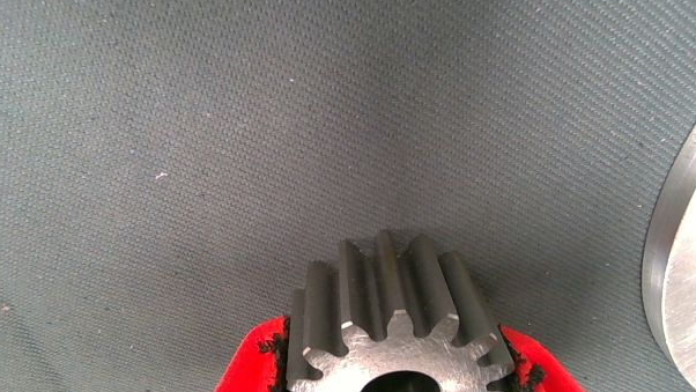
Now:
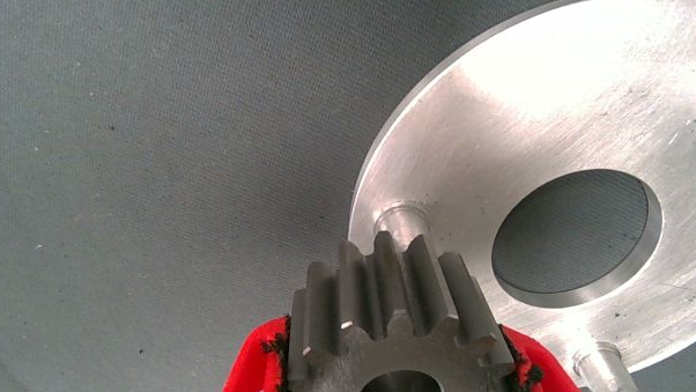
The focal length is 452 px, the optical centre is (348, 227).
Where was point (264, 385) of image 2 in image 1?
on the gripper
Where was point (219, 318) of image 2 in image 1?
hidden
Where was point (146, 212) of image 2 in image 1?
[368, 121]
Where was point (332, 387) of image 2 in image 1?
moved
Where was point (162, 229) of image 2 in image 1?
[384, 155]
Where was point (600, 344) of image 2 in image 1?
out of view
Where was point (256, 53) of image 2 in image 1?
out of view
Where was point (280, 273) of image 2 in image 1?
[538, 238]
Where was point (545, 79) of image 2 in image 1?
out of view
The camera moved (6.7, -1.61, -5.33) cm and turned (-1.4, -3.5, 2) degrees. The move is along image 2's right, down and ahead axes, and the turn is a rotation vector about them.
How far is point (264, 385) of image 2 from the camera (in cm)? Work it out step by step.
Match in image 1: it moves with the camera, so can't triangulate
Depth by eye ≈ 7.6 cm
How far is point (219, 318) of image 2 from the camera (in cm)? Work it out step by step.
Match in image 1: hidden, so can't triangulate
Depth by eye ≈ 15.4 cm
